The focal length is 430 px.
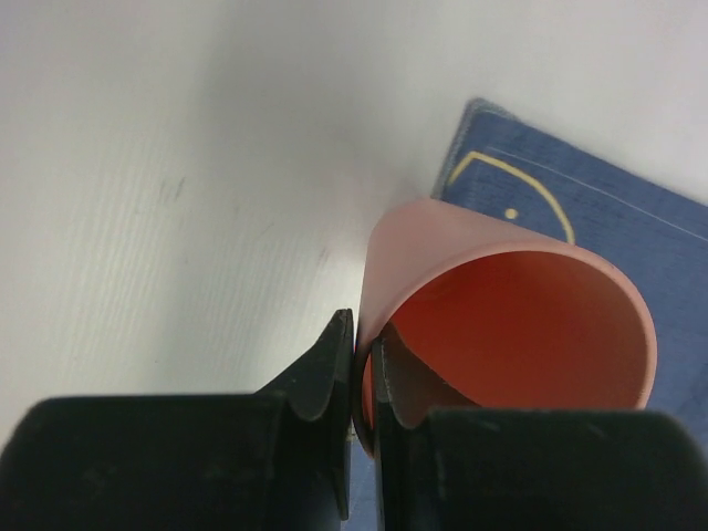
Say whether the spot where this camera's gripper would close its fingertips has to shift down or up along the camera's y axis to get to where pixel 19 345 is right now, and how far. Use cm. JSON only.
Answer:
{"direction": "down", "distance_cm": 2.5}

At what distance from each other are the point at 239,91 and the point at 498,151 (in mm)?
152

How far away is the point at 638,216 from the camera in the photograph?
0.291 metres

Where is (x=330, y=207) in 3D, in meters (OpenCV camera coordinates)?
(-0.017, -0.034, 0.249)

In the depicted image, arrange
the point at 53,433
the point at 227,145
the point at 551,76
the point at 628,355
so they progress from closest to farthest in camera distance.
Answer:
the point at 53,433 → the point at 628,355 → the point at 227,145 → the point at 551,76

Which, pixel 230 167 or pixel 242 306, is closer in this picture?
pixel 230 167

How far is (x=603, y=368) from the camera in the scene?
0.137 m

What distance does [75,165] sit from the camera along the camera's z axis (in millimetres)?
218

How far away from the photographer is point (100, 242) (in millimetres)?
231

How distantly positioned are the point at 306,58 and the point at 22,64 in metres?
0.135

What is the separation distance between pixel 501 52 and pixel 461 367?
0.592 feet

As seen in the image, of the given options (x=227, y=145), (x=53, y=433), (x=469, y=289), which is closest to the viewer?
(x=53, y=433)

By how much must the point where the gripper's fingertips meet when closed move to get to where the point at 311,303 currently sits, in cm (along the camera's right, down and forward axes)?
(-3.0, 0.4, 11.5)

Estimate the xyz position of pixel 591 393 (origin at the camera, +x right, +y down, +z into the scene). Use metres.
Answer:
(0.075, 0.041, 0.139)

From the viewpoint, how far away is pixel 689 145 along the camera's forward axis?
285 mm

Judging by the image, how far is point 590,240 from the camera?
28.9 centimetres

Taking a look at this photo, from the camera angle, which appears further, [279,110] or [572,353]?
[279,110]

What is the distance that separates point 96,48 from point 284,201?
0.379 ft

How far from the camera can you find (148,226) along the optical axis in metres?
0.234

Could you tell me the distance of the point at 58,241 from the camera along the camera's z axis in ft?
0.744

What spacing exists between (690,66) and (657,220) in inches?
3.84

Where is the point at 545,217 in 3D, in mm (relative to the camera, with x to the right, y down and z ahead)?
(120, -32, 278)

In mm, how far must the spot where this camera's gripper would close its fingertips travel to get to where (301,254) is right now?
114

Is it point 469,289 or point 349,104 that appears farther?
point 349,104

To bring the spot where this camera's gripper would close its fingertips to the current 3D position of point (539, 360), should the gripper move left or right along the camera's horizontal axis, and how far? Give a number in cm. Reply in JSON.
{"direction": "right", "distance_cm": 6.6}

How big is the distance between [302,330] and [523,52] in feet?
0.686

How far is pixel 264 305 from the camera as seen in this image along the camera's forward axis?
0.850 feet
